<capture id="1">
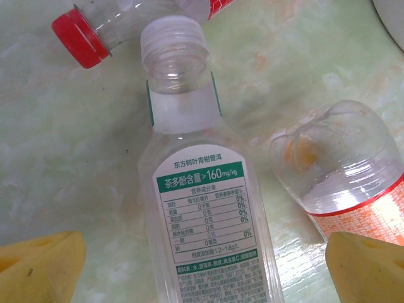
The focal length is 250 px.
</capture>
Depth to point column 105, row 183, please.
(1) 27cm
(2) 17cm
2
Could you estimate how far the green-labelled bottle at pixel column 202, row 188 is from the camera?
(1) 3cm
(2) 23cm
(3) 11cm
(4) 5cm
3
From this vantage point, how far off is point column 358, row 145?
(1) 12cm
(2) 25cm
1
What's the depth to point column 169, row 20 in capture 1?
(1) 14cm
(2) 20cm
1
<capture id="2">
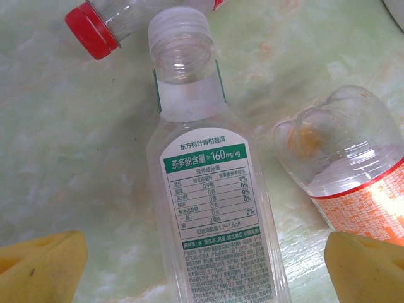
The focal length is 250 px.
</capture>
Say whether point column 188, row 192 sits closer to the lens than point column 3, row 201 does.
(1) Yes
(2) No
1
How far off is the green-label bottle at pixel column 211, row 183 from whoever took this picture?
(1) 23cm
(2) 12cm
2
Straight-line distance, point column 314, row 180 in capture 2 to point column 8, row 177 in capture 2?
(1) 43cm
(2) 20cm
2
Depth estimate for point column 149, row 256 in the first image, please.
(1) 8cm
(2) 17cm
2
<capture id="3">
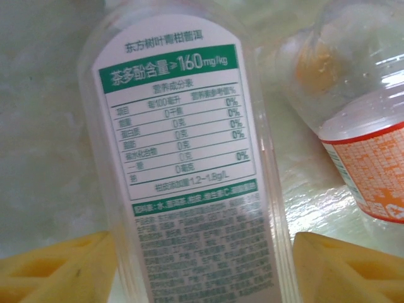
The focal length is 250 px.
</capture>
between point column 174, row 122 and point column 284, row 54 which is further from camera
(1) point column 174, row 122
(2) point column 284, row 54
2
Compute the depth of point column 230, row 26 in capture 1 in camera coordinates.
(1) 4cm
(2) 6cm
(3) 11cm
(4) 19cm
4
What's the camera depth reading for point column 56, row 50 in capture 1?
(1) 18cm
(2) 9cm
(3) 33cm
1
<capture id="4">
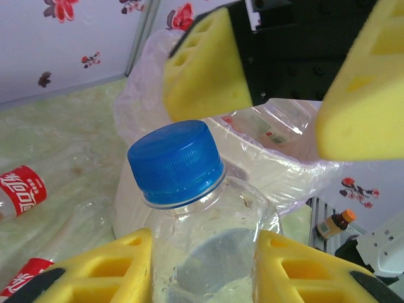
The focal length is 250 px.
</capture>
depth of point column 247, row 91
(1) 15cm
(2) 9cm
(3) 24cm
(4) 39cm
1
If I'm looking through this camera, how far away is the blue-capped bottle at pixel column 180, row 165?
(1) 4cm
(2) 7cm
2
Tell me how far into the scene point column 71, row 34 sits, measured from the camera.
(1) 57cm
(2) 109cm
1
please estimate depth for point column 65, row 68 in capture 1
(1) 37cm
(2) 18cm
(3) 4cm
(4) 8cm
2
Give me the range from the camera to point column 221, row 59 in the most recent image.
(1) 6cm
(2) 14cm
2
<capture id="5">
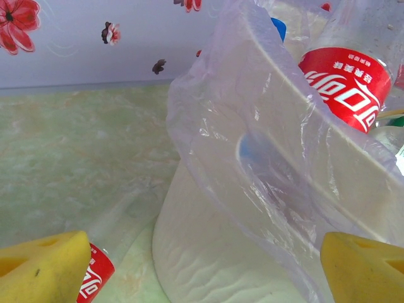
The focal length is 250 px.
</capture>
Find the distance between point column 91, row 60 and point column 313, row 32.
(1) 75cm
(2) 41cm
2
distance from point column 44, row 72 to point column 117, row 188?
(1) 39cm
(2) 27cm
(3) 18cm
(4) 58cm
2
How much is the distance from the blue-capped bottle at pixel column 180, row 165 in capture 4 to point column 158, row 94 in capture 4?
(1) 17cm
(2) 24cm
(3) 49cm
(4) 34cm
1
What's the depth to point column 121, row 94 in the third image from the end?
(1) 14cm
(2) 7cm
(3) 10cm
2
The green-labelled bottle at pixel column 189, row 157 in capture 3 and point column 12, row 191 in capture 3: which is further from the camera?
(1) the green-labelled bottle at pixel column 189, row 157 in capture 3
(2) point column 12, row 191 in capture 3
2
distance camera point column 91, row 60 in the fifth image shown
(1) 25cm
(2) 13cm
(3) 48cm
3
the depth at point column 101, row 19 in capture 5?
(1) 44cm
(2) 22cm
1
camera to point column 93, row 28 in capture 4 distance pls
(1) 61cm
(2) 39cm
1
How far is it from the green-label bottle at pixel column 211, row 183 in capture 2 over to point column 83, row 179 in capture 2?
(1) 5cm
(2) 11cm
2
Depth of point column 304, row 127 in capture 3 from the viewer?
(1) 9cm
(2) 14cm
2
